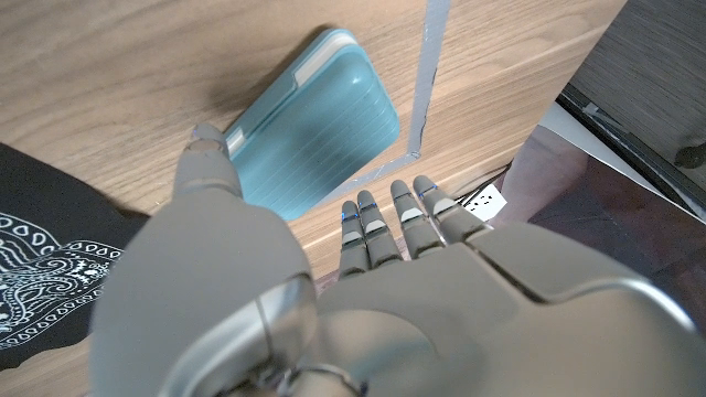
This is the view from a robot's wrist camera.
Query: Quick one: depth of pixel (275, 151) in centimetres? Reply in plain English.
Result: 14.0 centimeters from the camera.
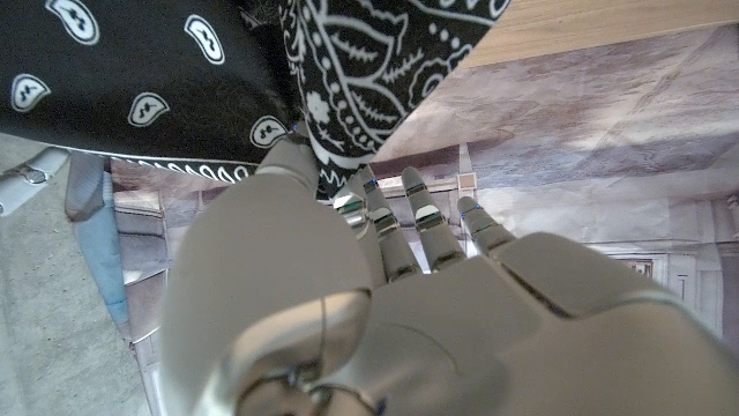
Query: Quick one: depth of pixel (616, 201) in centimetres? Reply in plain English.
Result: 36.7 centimeters from the camera.
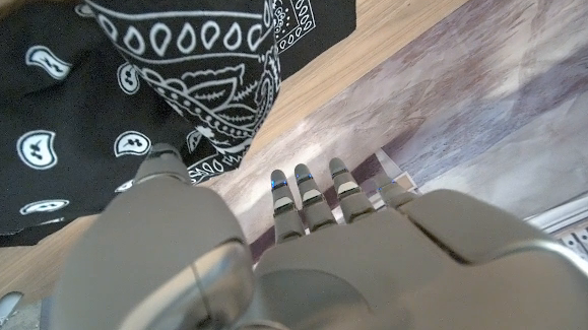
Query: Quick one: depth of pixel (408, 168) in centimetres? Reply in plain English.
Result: 33.1 centimeters from the camera.
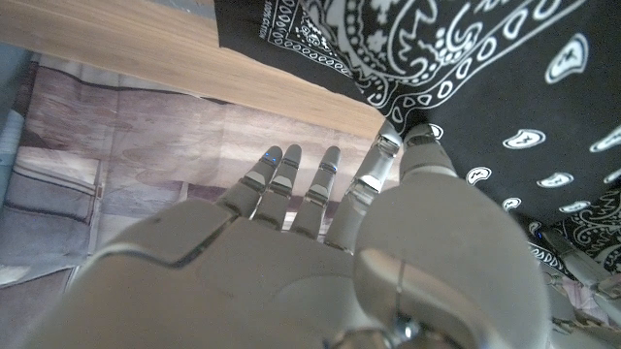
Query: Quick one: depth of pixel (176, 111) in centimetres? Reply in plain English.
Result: 44.7 centimeters from the camera.
